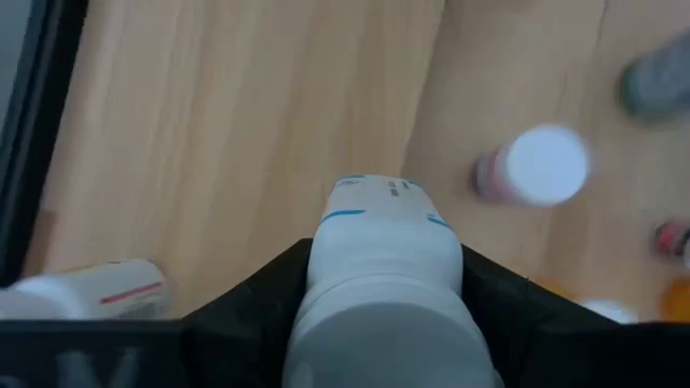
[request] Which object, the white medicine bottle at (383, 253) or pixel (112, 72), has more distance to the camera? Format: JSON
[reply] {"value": "pixel (112, 72)"}
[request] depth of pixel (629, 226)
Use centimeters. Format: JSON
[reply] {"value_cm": 23.8}
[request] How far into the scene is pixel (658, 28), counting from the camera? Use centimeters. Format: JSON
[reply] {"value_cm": 24.3}
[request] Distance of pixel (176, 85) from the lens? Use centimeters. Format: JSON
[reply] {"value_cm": 22.8}
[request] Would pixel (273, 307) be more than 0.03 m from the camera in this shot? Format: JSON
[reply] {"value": true}
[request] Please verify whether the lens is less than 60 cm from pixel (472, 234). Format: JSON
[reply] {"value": true}
